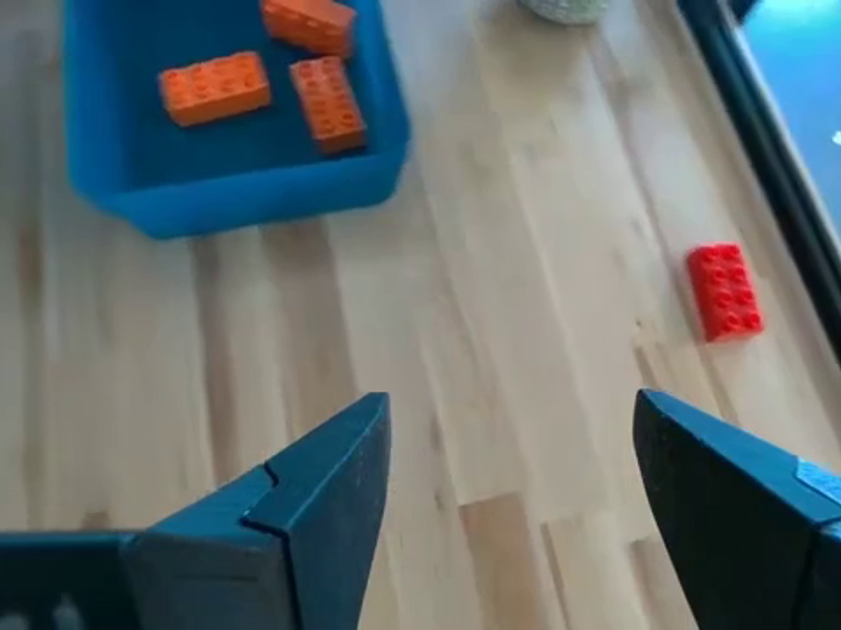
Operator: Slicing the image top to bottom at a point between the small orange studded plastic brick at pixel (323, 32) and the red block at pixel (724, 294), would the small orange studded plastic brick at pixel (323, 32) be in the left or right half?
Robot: left
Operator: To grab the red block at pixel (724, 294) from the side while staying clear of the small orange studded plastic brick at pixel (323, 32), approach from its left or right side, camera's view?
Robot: right
